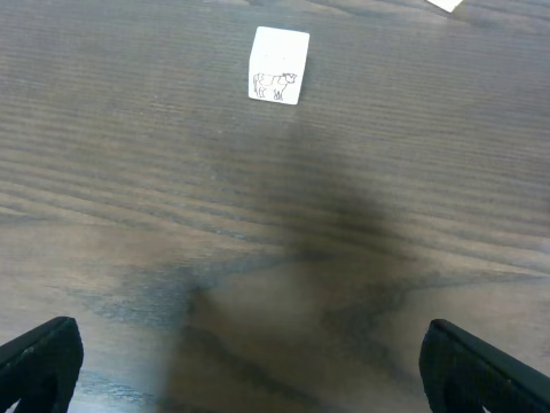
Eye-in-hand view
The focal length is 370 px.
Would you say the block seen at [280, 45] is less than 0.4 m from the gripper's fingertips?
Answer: Yes.
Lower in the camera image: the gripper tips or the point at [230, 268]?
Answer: The gripper tips.
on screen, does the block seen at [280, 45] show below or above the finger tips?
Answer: Above.
